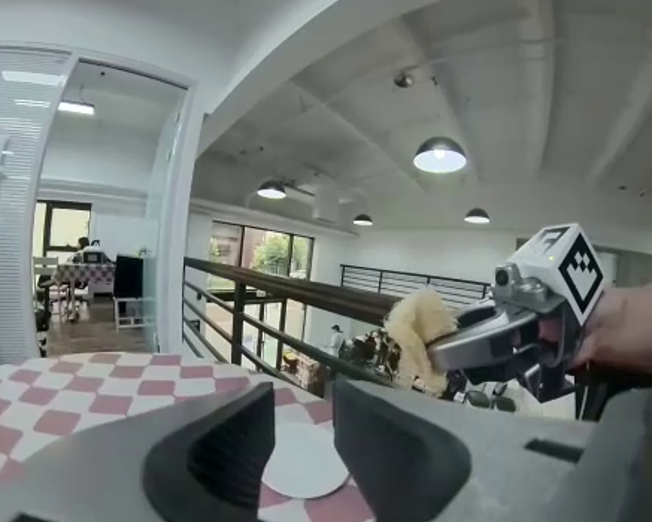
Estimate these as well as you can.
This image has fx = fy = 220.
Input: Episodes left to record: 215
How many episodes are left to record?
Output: 215 episodes
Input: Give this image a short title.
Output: Two grippers at a checkered table
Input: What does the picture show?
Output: A wrist-camera view of dark gripper fingers over a checkered tablecloth, with a hand-held gripper holding something fluffy and pale on the right, in a white room with railings and hanging lamps.
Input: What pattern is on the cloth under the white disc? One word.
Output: Checkered
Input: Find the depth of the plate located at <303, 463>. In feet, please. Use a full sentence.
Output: The plate located at <303, 463> is at a depth of 0.9 ft.
